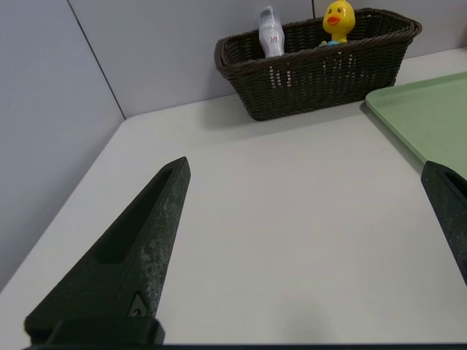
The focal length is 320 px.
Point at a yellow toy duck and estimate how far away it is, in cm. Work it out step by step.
Position in the image: (338, 21)
Edges: (323, 21), (354, 25)
Size in the image = √((354 − 323)² + (25 − 21)²) = 31 px
True size ≈ 5.2 cm
Distance from the camera = focal length × true size / size in the image = 320 × 5.2 / 31 = 53.7 cm
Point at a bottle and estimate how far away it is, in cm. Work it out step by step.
Position in the image: (271, 30)
Edges: (259, 33), (282, 29)
Size in the image = √((282 − 259)² + (33 − 29)²) = 23 px
True size ≈ 4.0 cm
Distance from the camera = focal length × true size / size in the image = 320 × 4.0 / 23 = 55.7 cm
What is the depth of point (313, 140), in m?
0.42
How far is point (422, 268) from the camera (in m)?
0.23
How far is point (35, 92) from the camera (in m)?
0.41
